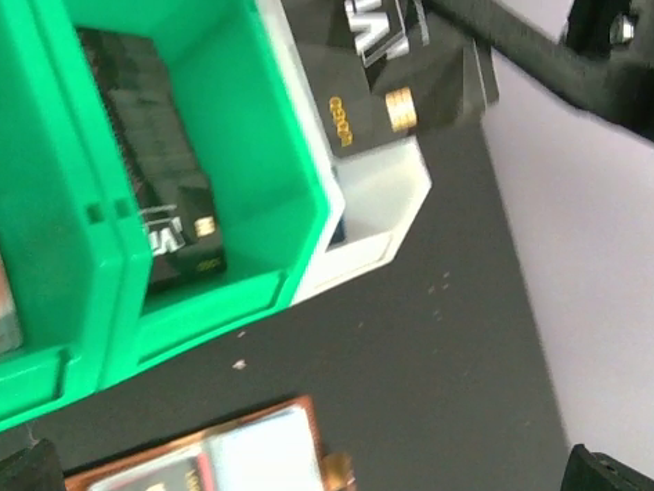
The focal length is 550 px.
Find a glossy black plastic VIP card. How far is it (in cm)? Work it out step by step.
Position in the image: (172, 187)
Opposite edges: (123, 34), (192, 279)
Span in pixels = sqrt((192 - 123)^2 + (279 - 34)^2) = 255 px
Actual span ≈ 13.1 cm
Depth = focal length * actual span / span in pixels = 550 * 13.1 / 255 = 28.3 cm
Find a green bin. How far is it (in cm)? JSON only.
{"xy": [190, 3], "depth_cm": 27.8}
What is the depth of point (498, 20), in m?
0.160
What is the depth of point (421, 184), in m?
0.362
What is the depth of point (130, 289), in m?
0.188
